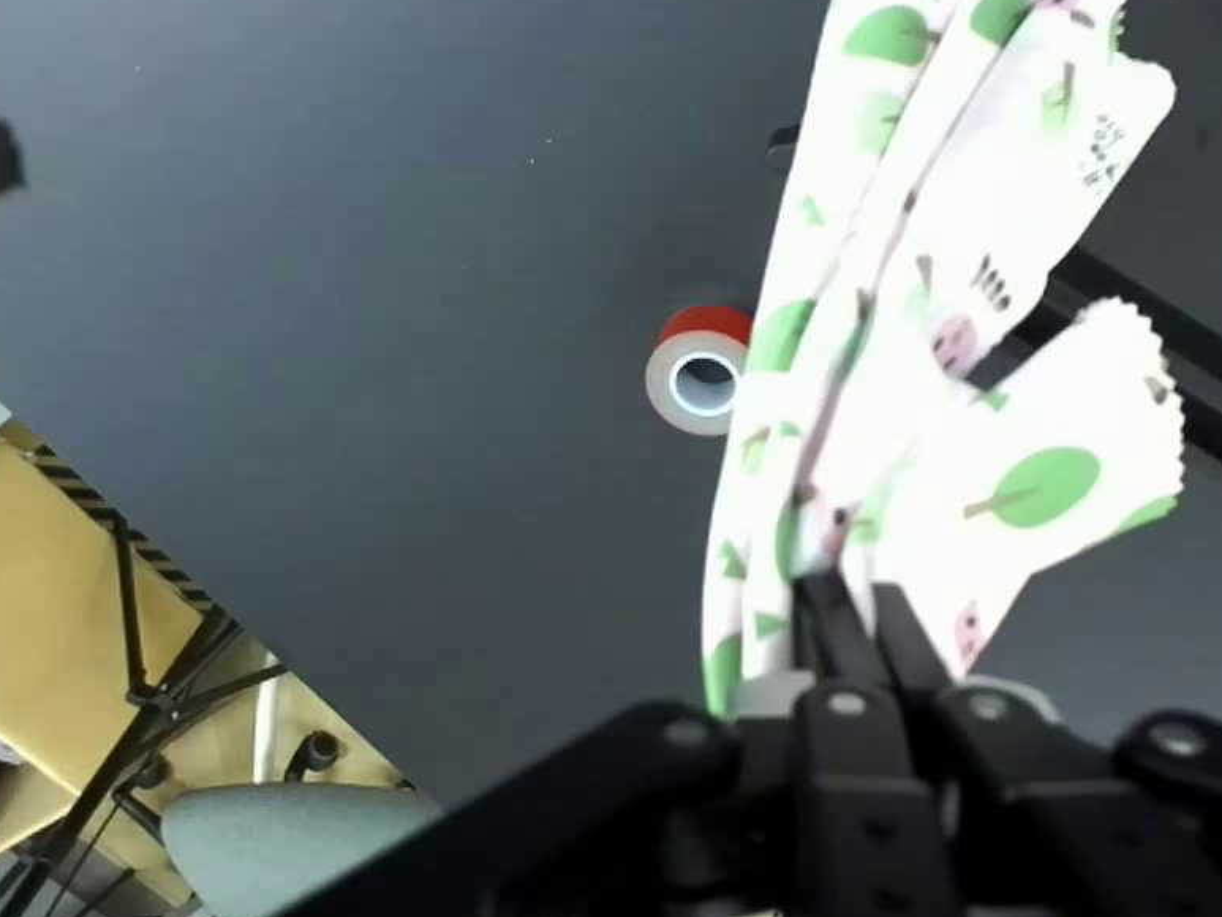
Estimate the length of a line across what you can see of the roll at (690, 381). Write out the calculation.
Real size ≈ 5.5 cm
Edges: (679, 429), (709, 306)
Size in pixels = √((709 − 679)² + (429 − 306)²) = 127 px
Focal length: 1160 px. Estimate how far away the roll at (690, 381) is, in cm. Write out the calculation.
Depth = focal length × real size ÷ size in pixels = 1160 × 5.5 ÷ 127 = 50.2 cm
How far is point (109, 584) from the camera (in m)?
1.43
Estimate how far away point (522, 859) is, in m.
0.10
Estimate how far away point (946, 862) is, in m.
0.09
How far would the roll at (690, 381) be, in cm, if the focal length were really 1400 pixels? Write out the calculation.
Depth = focal length × real size ÷ size in pixels = 1400 × 5.5 ÷ 127 = 60.6 cm
